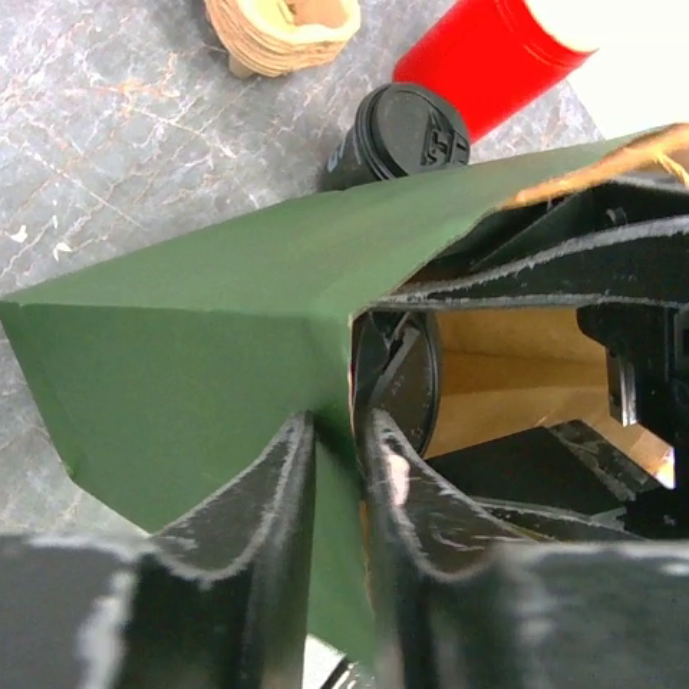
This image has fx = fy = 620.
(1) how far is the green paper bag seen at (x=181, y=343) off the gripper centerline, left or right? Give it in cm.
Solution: 4.5 cm left
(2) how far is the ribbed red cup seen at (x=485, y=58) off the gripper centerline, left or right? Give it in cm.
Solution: 11.4 cm right
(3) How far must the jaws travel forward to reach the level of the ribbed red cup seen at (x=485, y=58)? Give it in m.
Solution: 0.397 m
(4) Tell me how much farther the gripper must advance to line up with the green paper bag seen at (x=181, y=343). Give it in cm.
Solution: 3.5 cm
